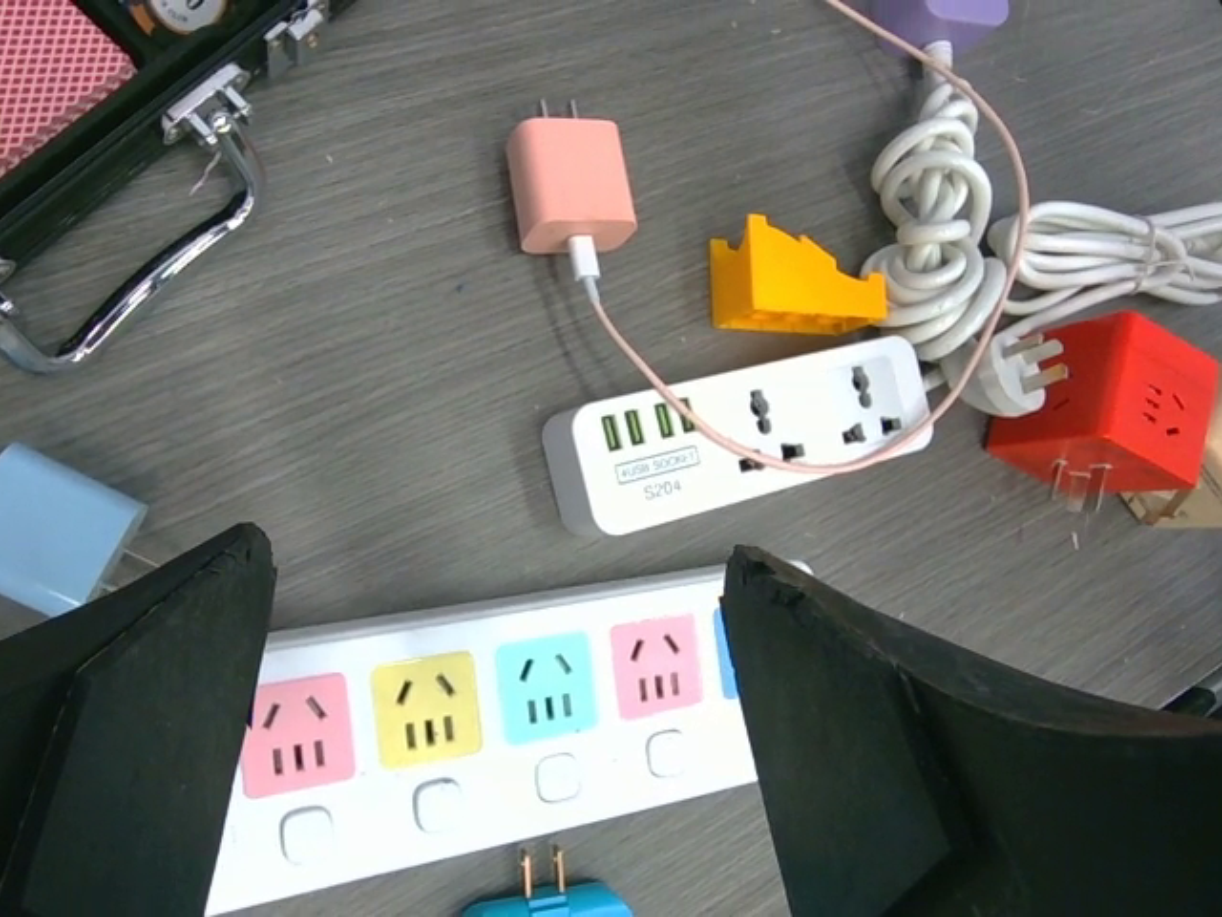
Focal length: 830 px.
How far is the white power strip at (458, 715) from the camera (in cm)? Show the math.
Physical size ~ 7.9 cm
Edges: (434, 613), (490, 847)
Apparent size = sqrt((490 - 434)**2 + (847 - 613)**2) = 241 px
Depth = focal length * physical size / apparent size = 830 * 7.9 / 241 = 27.2 cm
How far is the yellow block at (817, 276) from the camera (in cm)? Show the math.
Physical size ~ 7.0 cm
Edges: (711, 270), (883, 280)
Apparent size = sqrt((883 - 711)**2 + (280 - 270)**2) = 172 px
Depth = focal length * physical size / apparent size = 830 * 7.0 / 172 = 33.8 cm
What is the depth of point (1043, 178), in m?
0.413
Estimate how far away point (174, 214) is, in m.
0.287
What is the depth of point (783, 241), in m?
0.325
